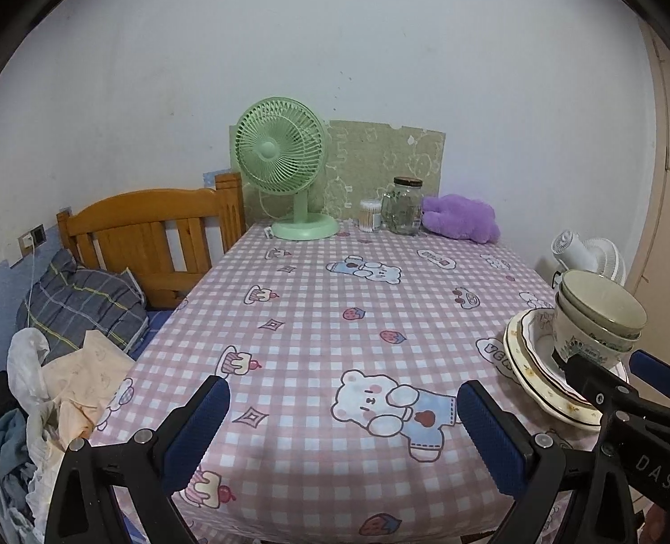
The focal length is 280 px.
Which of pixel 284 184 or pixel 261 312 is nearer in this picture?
pixel 261 312

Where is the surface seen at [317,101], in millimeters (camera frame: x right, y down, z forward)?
(-48, -454, 627)

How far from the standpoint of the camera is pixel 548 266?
0.79 meters

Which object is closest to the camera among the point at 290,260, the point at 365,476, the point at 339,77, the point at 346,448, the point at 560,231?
the point at 365,476

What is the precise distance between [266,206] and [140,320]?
55.4 cm

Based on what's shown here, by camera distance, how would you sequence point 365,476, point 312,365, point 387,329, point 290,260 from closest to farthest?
1. point 365,476
2. point 312,365
3. point 387,329
4. point 290,260

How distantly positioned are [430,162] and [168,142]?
0.77 m

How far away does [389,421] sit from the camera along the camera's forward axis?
22.3 cm

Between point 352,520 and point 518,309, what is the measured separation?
407mm

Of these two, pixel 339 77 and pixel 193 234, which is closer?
pixel 339 77

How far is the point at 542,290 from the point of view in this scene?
1.488 ft

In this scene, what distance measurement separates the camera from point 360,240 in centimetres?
62.4

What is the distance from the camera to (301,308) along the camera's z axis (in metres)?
0.38

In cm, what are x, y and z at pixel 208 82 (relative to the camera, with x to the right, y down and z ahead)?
(-36.0, -55.5, 58.9)

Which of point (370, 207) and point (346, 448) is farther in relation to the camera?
point (370, 207)

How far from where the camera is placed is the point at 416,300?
40.8 cm

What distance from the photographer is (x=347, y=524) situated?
0.14 metres

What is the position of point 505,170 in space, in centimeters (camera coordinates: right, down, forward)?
(50.1, -31.7, 66.6)

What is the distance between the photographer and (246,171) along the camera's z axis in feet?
1.79

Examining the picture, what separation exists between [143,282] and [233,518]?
3.267 feet

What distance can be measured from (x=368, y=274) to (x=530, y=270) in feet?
1.32

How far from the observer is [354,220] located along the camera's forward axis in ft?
2.50

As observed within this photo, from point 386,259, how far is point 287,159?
279 millimetres
